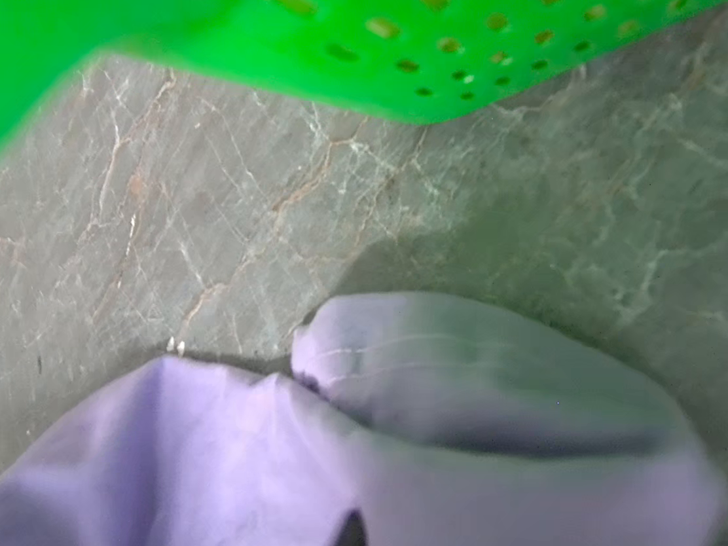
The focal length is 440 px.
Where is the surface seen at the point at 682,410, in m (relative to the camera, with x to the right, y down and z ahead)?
(0.061, 0.025, 0.078)

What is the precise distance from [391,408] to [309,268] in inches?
2.07

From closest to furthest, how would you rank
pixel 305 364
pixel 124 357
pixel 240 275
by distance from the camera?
pixel 305 364 < pixel 240 275 < pixel 124 357

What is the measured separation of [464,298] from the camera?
0.107 meters

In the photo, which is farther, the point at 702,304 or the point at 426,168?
the point at 426,168

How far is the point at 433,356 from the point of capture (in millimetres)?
103

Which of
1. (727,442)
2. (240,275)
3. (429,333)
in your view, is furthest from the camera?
(240,275)

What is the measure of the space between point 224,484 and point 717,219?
155mm

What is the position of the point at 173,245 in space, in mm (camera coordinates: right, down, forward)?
(-76, -10, 188)

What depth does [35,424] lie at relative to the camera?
0.856ft

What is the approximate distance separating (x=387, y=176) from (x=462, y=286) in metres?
0.037

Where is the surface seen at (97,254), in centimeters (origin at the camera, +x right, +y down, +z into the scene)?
(-12.7, -0.8, 22.7)

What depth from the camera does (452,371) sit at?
99 mm

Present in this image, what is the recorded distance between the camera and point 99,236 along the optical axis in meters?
0.228

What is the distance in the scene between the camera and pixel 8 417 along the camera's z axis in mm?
285

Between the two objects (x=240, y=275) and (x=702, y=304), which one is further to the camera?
(x=240, y=275)

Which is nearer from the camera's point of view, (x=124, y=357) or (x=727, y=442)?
(x=727, y=442)

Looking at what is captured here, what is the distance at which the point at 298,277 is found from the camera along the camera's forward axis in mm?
143

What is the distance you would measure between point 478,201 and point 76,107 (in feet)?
0.790

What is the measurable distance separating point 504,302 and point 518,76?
1.84 inches

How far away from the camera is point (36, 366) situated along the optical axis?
0.264 meters

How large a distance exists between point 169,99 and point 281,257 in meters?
0.096

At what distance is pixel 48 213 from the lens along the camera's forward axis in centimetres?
26.7
